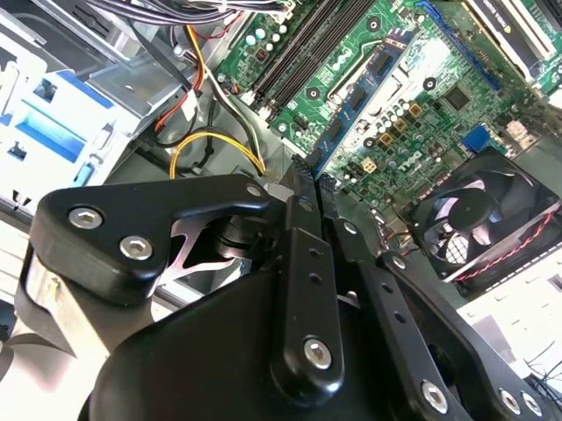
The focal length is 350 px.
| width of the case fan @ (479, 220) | 92 mm. |
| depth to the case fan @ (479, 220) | 257 mm. |
